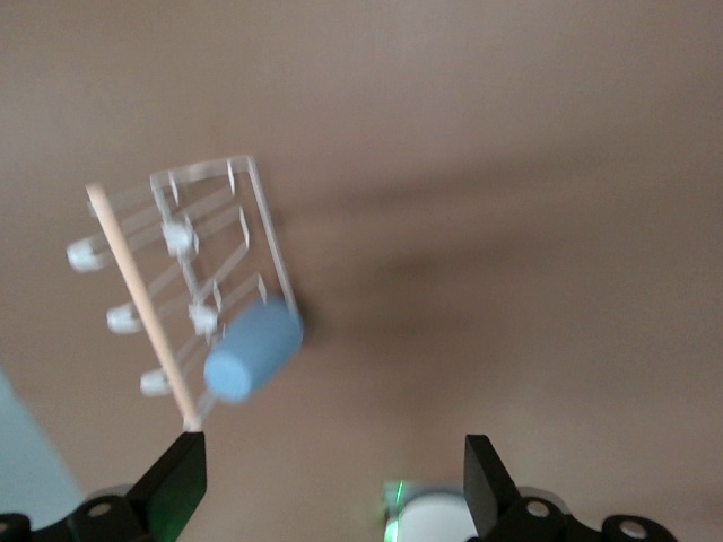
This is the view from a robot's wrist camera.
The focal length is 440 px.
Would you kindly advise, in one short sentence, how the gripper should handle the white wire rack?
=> Please move it slowly and keep it steady so that the cup on it doesn't fall off.
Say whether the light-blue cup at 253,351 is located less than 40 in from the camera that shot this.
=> yep
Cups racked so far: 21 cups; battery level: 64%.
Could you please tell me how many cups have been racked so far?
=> 21 cups
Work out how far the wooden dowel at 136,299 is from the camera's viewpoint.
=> roughly 15.3 in
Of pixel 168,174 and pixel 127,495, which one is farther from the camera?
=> pixel 168,174
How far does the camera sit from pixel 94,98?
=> roughly 19.3 in
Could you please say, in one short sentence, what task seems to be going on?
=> A gripper seems to be approaching a rack with a blue cup on it, perhaps to hang up or remove a cup.
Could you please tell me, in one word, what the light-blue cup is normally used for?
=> Drinking
